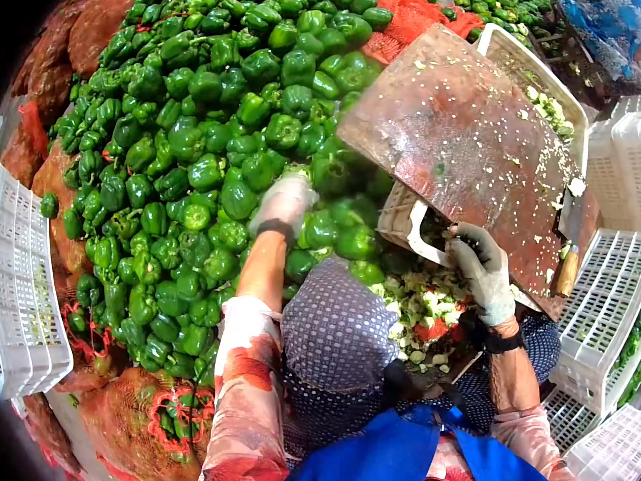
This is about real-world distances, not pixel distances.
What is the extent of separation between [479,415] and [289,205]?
51.3 centimetres

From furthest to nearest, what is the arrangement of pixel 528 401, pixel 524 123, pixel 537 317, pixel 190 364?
pixel 190 364 → pixel 537 317 → pixel 524 123 → pixel 528 401

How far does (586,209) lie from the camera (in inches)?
11.84

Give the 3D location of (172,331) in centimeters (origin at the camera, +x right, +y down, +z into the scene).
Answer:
(-37.4, 21.4, 52.7)

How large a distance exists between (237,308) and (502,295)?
0.325 m

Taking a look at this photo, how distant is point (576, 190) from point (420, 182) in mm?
332

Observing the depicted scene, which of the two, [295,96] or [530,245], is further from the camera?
[295,96]

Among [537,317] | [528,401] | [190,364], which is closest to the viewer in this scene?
[528,401]

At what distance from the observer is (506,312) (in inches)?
9.74

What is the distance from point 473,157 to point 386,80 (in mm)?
161

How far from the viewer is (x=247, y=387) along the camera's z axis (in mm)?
214

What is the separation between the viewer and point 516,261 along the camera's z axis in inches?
12.19

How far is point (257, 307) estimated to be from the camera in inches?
11.70

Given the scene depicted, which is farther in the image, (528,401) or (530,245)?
(530,245)

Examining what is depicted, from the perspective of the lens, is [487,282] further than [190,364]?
No

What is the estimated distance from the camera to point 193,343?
21.11 inches

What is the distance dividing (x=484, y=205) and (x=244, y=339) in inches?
13.94

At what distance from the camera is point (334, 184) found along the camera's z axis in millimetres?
507

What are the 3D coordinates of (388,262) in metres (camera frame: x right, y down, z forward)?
(0.155, 0.051, 0.573)

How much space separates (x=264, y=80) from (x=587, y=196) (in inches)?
29.29

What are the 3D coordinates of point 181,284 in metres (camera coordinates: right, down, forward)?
(-0.314, 0.092, 0.505)

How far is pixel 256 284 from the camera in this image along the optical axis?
320 millimetres

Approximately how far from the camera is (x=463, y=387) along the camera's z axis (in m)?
0.373
